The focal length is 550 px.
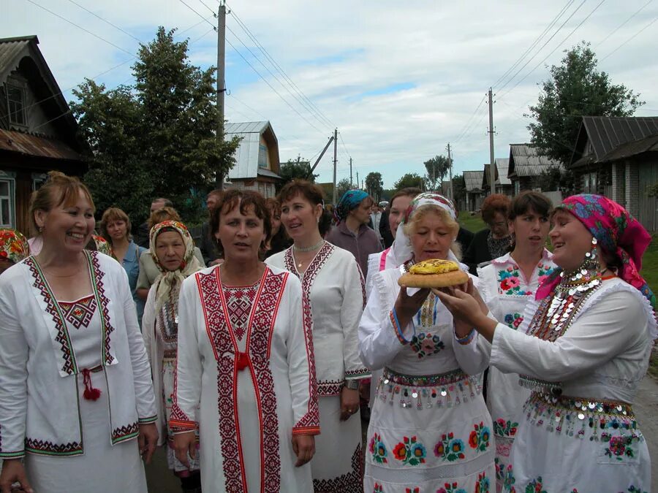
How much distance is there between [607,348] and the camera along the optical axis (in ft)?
7.30

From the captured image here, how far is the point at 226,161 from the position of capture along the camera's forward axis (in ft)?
67.7

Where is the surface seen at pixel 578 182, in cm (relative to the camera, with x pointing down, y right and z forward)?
(-393, 1524, 3384)

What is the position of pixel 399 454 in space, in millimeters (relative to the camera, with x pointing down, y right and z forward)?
(983, 333, 2617)

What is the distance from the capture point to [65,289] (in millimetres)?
2645

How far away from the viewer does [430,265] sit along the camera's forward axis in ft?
8.09

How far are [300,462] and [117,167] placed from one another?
1904 cm

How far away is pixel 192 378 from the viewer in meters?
2.69

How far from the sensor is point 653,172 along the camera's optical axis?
24672 millimetres

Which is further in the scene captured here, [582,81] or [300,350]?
[582,81]

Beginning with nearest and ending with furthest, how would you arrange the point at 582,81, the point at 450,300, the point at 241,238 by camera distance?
the point at 450,300 < the point at 241,238 < the point at 582,81

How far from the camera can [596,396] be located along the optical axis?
2.31 m

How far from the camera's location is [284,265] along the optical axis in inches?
144

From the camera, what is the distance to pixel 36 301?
8.32ft

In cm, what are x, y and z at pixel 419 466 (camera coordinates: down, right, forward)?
(103, 42, 260)

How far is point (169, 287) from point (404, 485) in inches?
88.7

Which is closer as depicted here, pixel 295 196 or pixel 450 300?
pixel 450 300

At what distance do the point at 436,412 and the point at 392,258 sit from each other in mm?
935

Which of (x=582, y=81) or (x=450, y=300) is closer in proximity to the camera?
(x=450, y=300)

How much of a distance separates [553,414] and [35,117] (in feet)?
64.9

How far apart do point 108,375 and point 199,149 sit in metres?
18.1

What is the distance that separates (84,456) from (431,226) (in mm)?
1991

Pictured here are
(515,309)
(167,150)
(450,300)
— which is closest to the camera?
(450,300)
